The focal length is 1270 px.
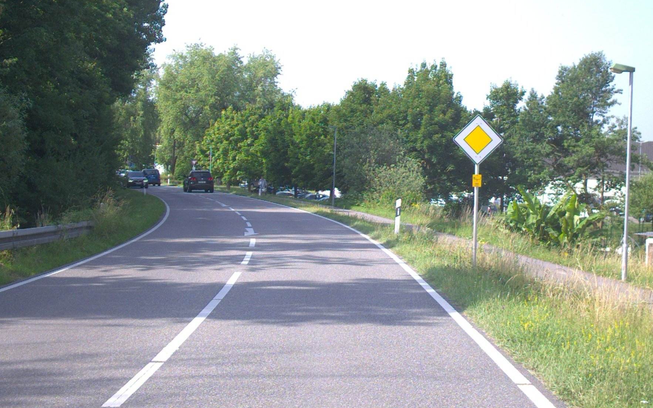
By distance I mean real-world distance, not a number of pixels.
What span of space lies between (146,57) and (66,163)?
25908 millimetres

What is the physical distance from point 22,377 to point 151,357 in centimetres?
144

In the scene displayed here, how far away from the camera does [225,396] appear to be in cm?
950

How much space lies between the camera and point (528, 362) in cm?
1114

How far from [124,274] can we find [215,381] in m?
12.0

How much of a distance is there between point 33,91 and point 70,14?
3.48 metres

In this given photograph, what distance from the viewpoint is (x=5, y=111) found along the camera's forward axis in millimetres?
33040

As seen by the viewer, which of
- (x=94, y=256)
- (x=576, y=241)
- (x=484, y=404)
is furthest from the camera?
(x=576, y=241)

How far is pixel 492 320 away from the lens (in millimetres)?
14150

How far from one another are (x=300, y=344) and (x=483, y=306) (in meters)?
3.55

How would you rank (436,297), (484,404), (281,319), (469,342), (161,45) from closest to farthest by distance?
(484,404)
(469,342)
(281,319)
(436,297)
(161,45)

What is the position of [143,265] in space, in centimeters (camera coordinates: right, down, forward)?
(-352, 118, 2436)

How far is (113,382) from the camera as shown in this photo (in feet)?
32.9

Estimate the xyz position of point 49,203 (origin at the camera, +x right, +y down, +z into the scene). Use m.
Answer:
(-8.74, -0.01, 40.01)

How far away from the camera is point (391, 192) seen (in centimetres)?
7038

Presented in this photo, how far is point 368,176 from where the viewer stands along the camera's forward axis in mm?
75119

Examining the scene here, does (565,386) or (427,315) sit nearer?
(565,386)

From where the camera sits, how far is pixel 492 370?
435 inches

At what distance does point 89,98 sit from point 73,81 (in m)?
1.49

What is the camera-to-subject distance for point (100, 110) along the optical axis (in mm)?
47308

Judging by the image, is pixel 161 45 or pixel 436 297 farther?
pixel 161 45

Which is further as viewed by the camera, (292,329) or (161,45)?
(161,45)

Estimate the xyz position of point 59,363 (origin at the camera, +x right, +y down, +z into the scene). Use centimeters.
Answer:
(-236, 140, 1122)
